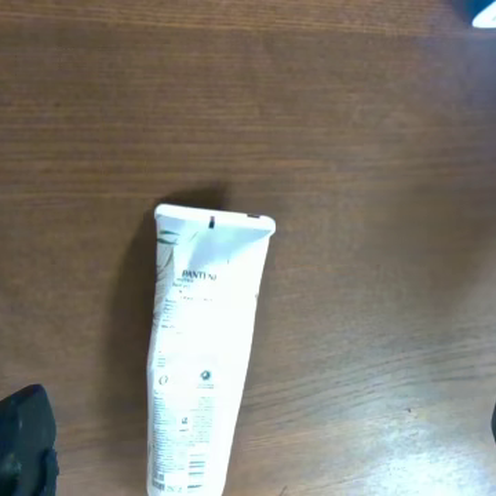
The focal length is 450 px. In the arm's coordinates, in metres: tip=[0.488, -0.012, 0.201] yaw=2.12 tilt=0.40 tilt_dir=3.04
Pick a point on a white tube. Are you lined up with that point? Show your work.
White tube: at (212, 243)
Spot straight below the gripper: (199, 265)
Error right in the image ≈ 0.008 m
Error up in the image ≈ 0.013 m
Image right, in the arm's axes = (cos(yaw), sin(yaw)) = (cos(2.12), sin(2.12)) = (-0.522, 0.853)
Image up, in the arm's axes = (-sin(yaw), cos(yaw)) = (-0.853, -0.522)
Move = error right × image right + error up × image up = 0.008 × (-0.522, 0.853) + 0.013 × (-0.853, -0.522) = (-0.015, 0.000) m
Goal = tip + move = (0.488, -0.012) + (-0.015, 0.000) = (0.473, -0.012) m
Length of the move = √((-0.015)² + 0.000²) = 0.015 m
Lined up (within 0.02 m)? 0.015 < 0.02, so yes
